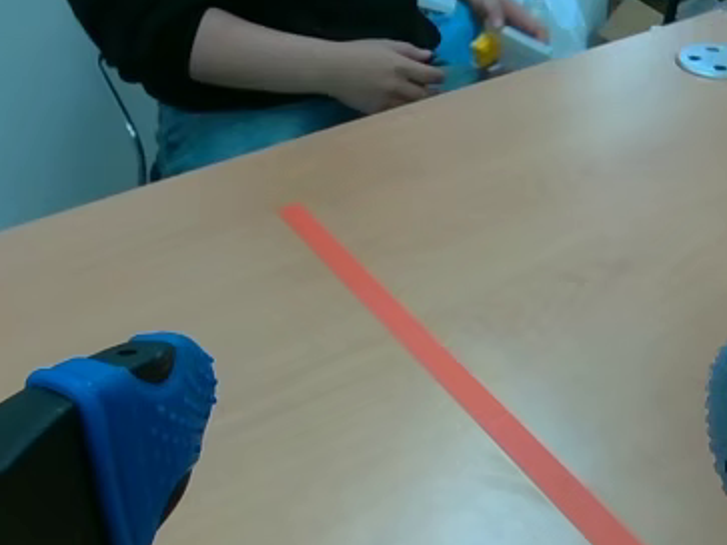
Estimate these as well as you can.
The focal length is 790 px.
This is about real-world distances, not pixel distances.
The distance from the spot at x=255, y=363 to the spot at x=657, y=363 is 0.238 meters.
From where the picture was taken, the spot at x=553, y=489 is about 0.386 meters away.
Of the pair the spot at x=657, y=363 and the spot at x=399, y=515, the one farther out is the spot at x=657, y=363.
The range from the camera to the spot at x=431, y=427 is 0.424 meters.
